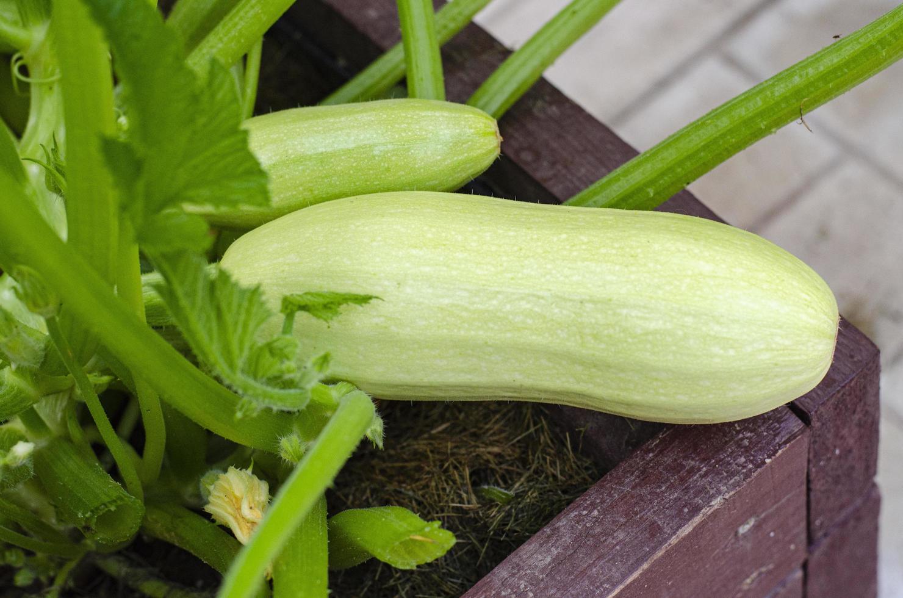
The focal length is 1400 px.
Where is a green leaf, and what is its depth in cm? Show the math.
Location: (235, 336)
Edges: (157, 257), (305, 404)
Span in the image = sqrt((305 - 157)^2 + (404 - 257)^2) = 209 px
Physical span: about 7.7 cm
Depth = focal length * physical span / span in the image = 1400 * 7.7 / 209 = 51.6 cm
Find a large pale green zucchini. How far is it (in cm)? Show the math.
Location: (552, 306)
Edges: (222, 265), (831, 337)
Span in the image = sqrt((831 - 222)^2 + (337 - 265)^2) = 613 px
Physical span: about 27.4 cm
Depth = focal length * physical span / span in the image = 1400 * 27.4 / 613 = 62.6 cm
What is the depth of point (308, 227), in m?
0.647
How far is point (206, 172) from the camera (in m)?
0.488
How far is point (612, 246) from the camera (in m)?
0.628
